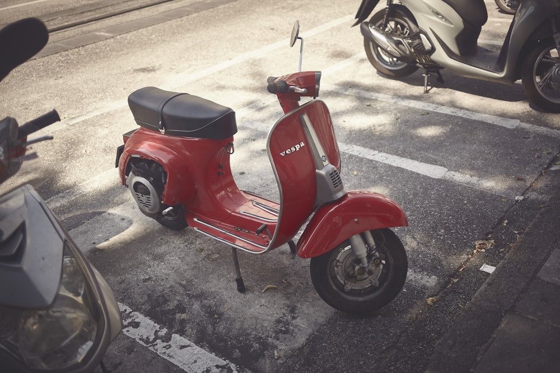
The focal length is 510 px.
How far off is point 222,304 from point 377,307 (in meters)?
0.97

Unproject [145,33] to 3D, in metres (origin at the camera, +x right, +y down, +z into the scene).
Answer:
(-2.31, -2.63, 8.76)

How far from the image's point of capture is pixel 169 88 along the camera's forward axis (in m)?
6.48

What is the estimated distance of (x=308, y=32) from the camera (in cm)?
828

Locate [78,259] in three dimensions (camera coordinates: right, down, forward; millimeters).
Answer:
(-839, 303, 2127)

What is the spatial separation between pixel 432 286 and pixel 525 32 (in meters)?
3.15

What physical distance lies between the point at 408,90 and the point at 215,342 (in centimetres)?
422

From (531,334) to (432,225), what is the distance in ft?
3.84

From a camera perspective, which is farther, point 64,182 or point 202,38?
point 202,38

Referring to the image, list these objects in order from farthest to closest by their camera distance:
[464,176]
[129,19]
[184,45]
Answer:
1. [129,19]
2. [184,45]
3. [464,176]

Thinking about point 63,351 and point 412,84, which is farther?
point 412,84

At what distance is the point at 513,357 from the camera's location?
263 cm

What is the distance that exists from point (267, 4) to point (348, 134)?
19.1 feet

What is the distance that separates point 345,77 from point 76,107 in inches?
133

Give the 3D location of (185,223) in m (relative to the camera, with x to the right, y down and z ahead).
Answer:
(-0.74, 0.29, 3.96)

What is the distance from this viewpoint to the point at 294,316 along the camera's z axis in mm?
3090

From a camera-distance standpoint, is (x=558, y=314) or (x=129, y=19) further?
(x=129, y=19)

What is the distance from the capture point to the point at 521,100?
221 inches

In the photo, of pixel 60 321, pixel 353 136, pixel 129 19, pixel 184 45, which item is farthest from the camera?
pixel 129 19

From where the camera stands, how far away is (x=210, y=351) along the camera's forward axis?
9.47ft

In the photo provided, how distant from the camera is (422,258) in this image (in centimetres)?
347

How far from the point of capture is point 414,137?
199 inches

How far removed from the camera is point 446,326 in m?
2.92
